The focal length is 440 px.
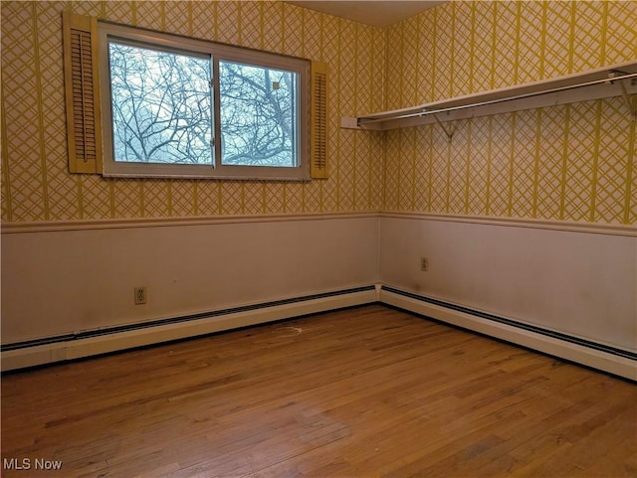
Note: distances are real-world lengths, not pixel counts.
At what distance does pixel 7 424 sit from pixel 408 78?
3316 millimetres

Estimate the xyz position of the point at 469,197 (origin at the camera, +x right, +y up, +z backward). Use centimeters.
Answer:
(106, 29, -309)

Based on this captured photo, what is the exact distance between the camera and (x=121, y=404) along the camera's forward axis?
201 centimetres

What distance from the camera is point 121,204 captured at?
2.65 meters

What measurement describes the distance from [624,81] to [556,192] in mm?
651

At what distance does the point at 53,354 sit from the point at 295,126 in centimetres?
217

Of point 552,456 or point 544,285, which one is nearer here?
point 552,456

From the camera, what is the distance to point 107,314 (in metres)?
2.67

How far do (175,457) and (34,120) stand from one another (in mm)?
1917

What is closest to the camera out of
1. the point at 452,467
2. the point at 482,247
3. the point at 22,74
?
the point at 452,467

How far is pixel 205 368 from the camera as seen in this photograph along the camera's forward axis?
2424 mm

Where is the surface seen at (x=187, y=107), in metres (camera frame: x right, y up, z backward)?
(-0.85, 0.85, -2.86)

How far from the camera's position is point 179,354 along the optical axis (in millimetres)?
2631

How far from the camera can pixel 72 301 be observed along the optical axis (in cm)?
255

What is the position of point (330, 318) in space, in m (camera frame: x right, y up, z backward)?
(0.09, -0.61, -3.36)

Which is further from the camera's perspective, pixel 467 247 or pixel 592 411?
pixel 467 247

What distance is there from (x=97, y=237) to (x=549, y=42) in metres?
2.87

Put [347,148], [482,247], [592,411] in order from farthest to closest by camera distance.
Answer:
[347,148] > [482,247] > [592,411]

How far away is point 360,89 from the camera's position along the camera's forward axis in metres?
3.59

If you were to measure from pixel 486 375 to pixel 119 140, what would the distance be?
2.48 m

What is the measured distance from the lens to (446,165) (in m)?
3.25

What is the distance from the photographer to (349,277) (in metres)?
3.71

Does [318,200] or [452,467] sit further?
[318,200]
